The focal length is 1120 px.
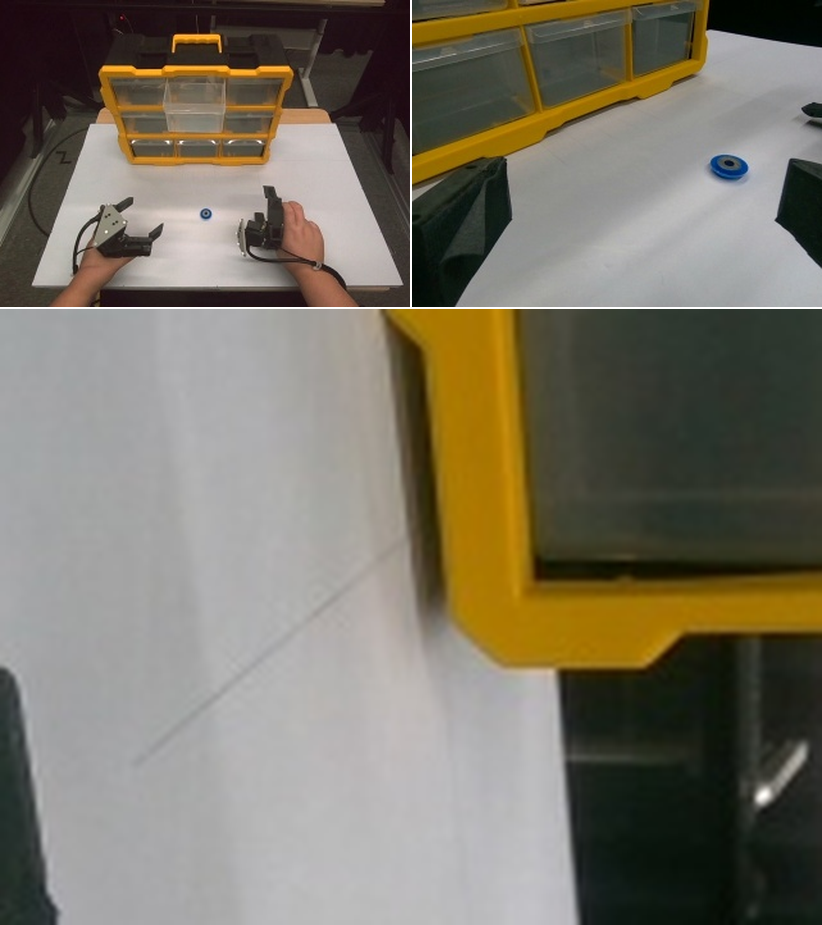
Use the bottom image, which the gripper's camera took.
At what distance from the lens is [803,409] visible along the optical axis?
0.221 m

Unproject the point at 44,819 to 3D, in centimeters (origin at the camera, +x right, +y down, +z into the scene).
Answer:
(-3.5, 2.0, 10.8)

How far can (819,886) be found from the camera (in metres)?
1.530

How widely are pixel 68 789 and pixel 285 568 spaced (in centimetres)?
6.7

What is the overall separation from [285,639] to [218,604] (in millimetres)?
23

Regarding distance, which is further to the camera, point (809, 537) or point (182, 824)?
point (809, 537)

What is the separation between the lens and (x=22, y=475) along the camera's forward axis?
0.396 ft

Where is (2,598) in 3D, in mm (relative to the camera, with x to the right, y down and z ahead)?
(-41, -2, 117)

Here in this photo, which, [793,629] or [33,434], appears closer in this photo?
[33,434]

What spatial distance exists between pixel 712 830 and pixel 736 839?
0.095 feet

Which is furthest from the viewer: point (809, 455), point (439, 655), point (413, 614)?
point (439, 655)

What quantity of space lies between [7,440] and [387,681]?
123 millimetres

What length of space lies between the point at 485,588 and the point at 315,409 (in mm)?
60

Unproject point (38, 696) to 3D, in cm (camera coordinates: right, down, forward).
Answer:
(-4.0, 0.9, 12.2)

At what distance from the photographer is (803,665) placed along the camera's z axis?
5.308 feet

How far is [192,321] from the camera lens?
0.157 meters

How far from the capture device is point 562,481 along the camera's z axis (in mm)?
242

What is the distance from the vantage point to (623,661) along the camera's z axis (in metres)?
0.235

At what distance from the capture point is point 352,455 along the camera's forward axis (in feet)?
0.705

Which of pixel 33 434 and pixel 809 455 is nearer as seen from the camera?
pixel 33 434

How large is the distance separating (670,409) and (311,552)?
0.086m

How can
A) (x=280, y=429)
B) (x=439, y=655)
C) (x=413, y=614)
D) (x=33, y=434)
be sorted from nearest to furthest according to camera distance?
(x=33, y=434) → (x=280, y=429) → (x=413, y=614) → (x=439, y=655)

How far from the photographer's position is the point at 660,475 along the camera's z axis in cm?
23.6
